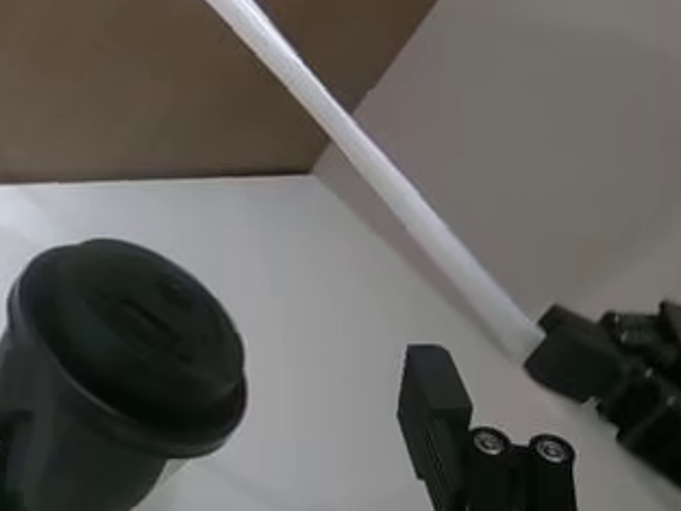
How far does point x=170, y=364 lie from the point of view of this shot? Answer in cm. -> 26.1 centimetres.
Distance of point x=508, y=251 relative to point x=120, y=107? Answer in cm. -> 46.6 centimetres.
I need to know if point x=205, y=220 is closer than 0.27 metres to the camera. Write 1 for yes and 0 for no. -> 0
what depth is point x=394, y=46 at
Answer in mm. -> 816 millimetres.
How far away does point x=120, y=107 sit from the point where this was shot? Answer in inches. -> 19.9 inches.
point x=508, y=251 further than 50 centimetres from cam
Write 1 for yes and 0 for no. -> 1
